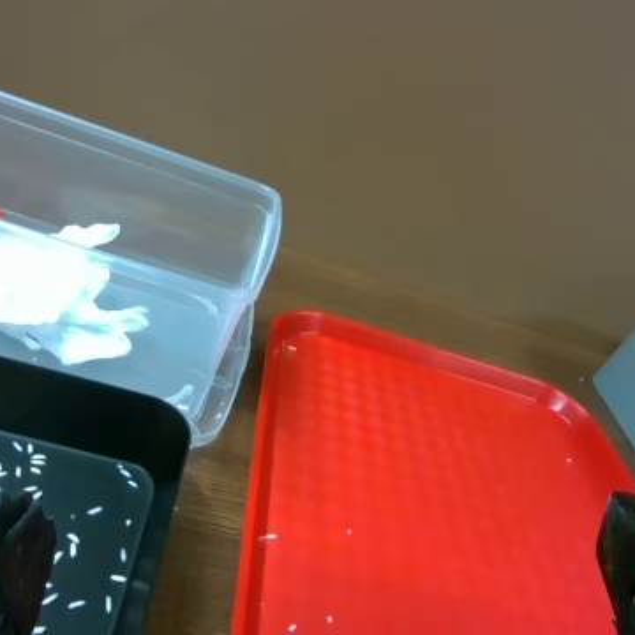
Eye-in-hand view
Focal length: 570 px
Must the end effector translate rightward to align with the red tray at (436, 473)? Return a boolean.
True

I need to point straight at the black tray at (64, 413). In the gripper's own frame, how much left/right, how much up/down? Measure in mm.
Left: 132 millimeters / down: 98 millimeters

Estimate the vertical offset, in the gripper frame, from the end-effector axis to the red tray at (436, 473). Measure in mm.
Down: 191 millimeters

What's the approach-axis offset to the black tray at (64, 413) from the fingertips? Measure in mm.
168 millimeters

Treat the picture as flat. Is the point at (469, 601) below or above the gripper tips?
Below

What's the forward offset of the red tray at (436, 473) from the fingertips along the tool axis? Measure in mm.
230 millimeters

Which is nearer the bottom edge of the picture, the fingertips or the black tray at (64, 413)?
The fingertips

